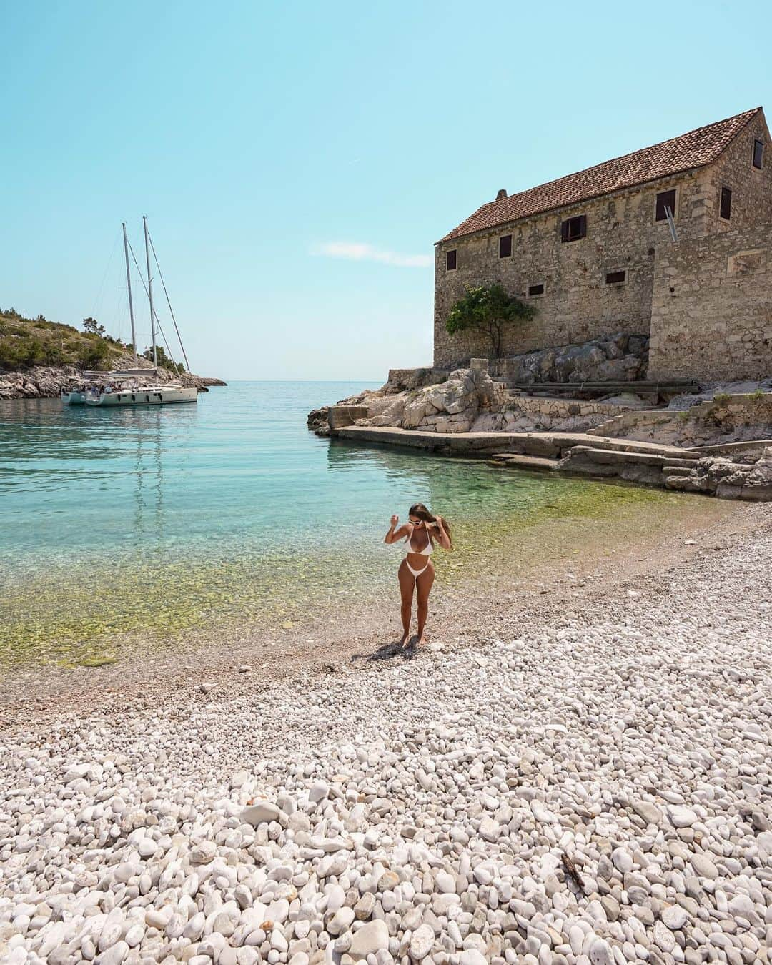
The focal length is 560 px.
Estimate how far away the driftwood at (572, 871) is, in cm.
256.1
